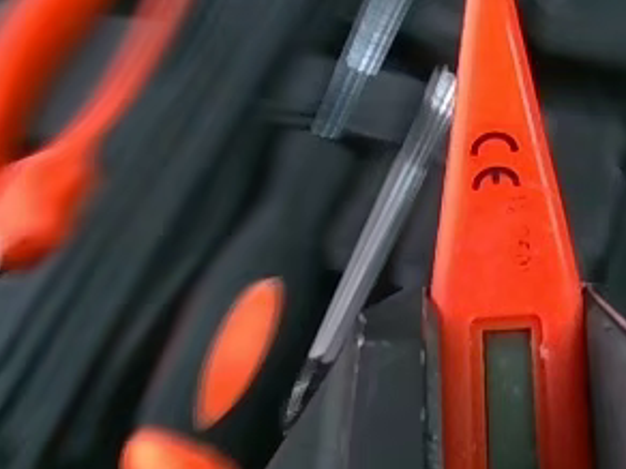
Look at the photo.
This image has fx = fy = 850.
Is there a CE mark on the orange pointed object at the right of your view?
Yes, there is.
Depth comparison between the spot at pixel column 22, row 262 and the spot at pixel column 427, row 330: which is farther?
spot at pixel column 22, row 262
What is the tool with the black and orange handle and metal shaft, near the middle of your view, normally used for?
It looks like a screwdriver, which is normally used for turning screws.
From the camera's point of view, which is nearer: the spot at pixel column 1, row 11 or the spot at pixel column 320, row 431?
spot at pixel column 320, row 431
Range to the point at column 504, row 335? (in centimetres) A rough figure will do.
9
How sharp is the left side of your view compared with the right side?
The left side is noticeably blurrier, while the right side is sharper.
